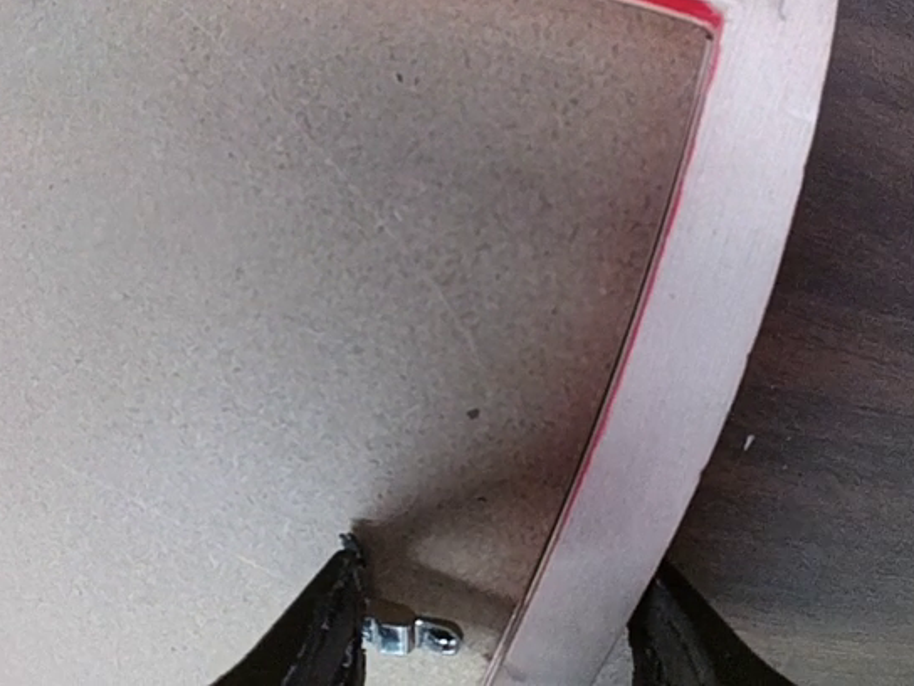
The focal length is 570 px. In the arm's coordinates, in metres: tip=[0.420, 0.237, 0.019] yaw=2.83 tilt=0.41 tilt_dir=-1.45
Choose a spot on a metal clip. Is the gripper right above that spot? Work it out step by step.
Metal clip: pixel (412, 636)
Spot straight below the gripper: (502, 575)
Offset right in the image ≈ -0.018 m
Offset up in the image ≈ -0.016 m
Image right, in the arm's axes = (cos(yaw), sin(yaw)) = (cos(2.83), sin(2.83)) = (-0.952, 0.307)
Image up, in the arm's axes = (-sin(yaw), cos(yaw)) = (-0.307, -0.952)
Move = offset right × image right + offset up × image up = -0.018 × (-0.952, 0.307) + (-0.016) × (-0.307, -0.952) = (0.022, 0.010) m
New position = tip + move = (0.420, 0.237) + (0.022, 0.010) = (0.442, 0.247) m
Distance to move = √(0.022² + 0.010²) = 0.024 m
Lined up (within 0.02 m)? 0.024 ≥ 0.02, so no
